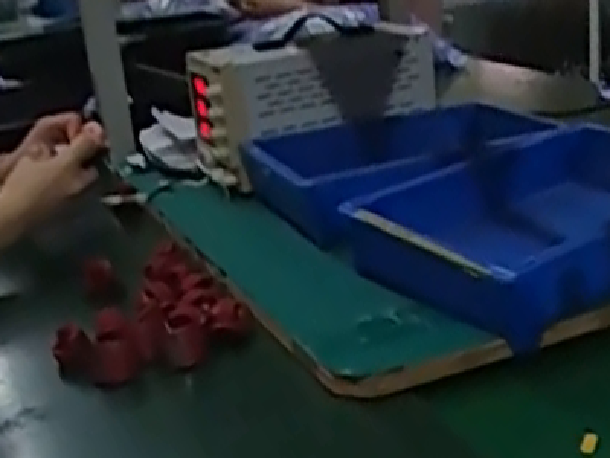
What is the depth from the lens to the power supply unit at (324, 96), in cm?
115.6
